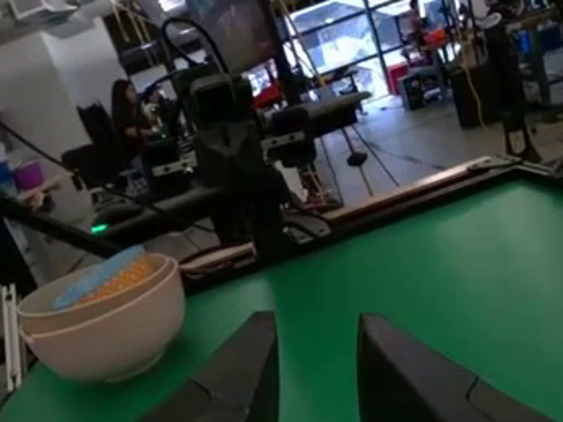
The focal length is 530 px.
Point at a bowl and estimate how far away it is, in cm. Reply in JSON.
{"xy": [104, 351], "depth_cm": 51.4}
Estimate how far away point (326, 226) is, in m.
0.778
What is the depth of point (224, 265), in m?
0.782
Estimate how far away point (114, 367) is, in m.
0.530
